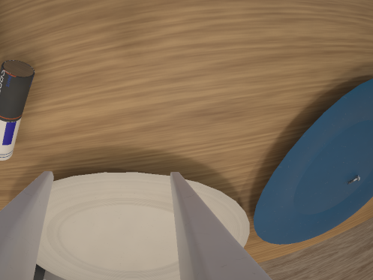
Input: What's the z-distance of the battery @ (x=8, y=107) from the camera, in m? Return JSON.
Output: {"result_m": 0.106}
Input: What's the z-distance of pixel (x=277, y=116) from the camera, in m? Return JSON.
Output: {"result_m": 0.169}
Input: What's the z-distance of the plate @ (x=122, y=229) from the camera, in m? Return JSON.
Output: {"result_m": 0.214}
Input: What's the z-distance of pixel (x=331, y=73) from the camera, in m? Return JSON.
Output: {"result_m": 0.156}
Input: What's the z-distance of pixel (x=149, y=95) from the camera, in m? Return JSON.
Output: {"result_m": 0.141}
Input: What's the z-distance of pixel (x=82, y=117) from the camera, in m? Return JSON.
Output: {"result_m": 0.141}
